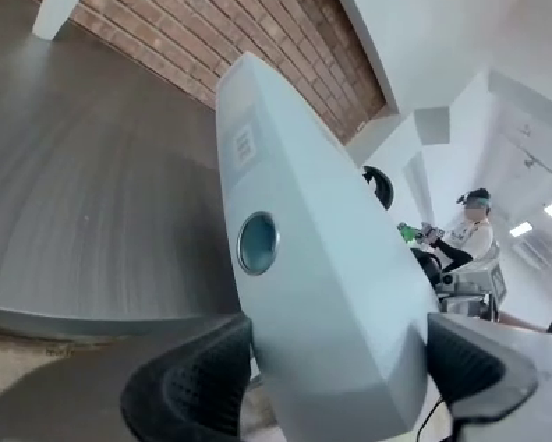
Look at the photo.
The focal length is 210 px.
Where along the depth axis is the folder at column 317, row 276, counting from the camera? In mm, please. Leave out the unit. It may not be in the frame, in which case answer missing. 92
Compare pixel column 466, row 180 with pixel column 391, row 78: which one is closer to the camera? pixel column 391, row 78
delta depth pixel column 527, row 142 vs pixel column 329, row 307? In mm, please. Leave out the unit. 1283
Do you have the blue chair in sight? no
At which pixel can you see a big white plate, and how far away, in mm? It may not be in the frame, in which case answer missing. missing
